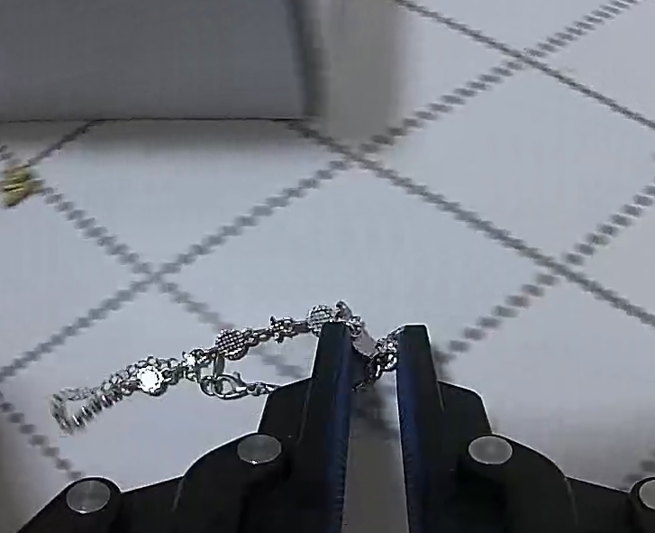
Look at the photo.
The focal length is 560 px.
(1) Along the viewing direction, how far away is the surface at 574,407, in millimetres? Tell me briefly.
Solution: From the lens, the surface at 574,407 is about 123 mm away.
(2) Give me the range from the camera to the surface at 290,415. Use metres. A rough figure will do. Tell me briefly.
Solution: Relative to the camera, the surface at 290,415 sits at a depth of 0.09 m.
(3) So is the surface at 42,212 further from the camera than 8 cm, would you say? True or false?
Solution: true
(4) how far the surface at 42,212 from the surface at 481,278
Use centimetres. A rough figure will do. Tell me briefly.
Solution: Taking depth into account, the surface at 42,212 and the surface at 481,278 are 13 cm apart.
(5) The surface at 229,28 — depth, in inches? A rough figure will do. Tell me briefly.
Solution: The camera is separated from the surface at 229,28 by 5 in.
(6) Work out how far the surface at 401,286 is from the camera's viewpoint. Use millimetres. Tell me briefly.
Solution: Looking through the camera, the surface at 401,286 is about 136 mm away.
